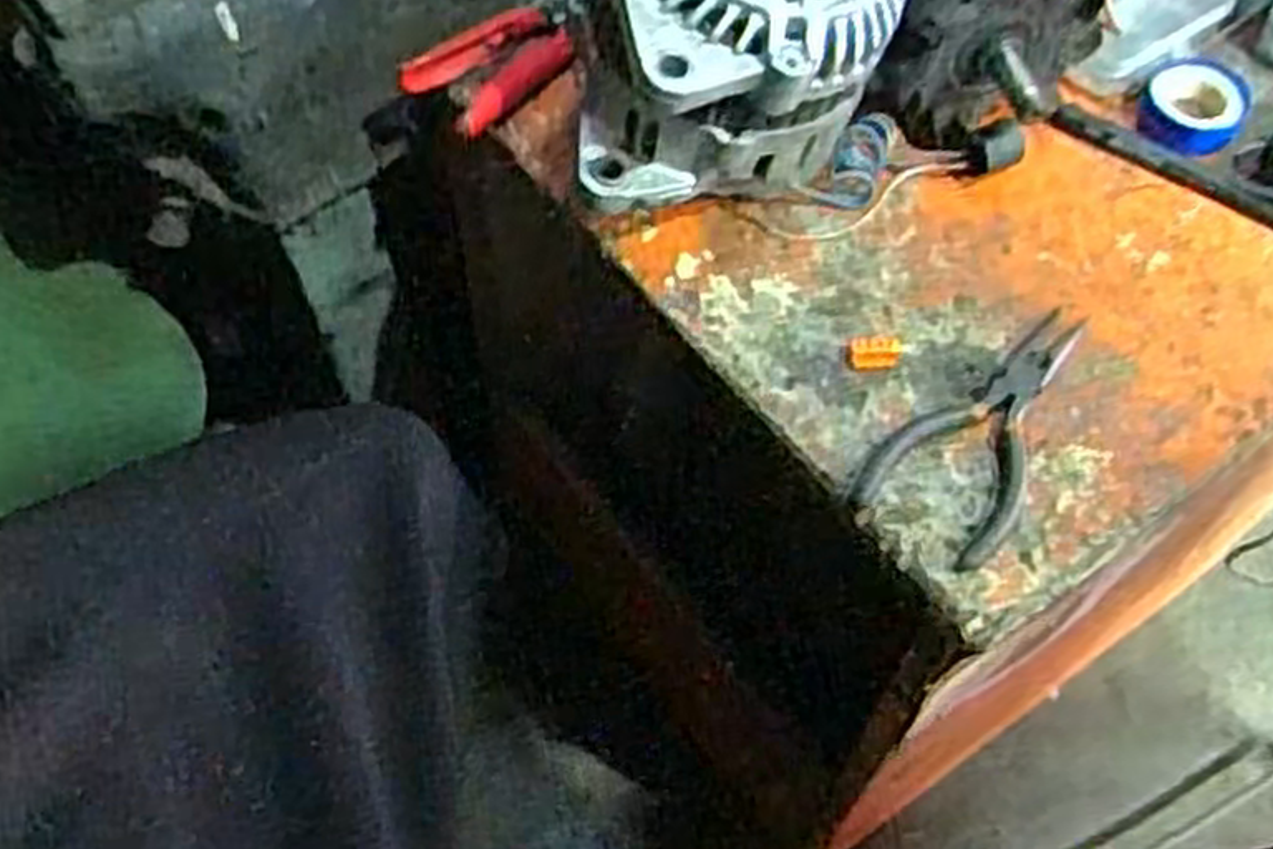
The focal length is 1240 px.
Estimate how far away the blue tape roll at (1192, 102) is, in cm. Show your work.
Opposite edges: (1135, 108), (1249, 108)
Physical size parallel to the image plane ≈ 5.9 cm
Size in pixels = 1249 - 1135 = 114 px
Distance = focal length · physical size / size in pixels = 1240 · 5.9 / 114 = 64.2 cm
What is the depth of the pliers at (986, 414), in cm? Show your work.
Opposite edges: (854, 509), (1081, 326)
Physical size parallel to the image plane ≈ 13.2 cm
Size in pixels = √((1081 - 854)² + (509 - 326)²) = 292 px
Distance = focal length · physical size / size in pixels = 1240 · 13.2 / 292 = 56.1 cm
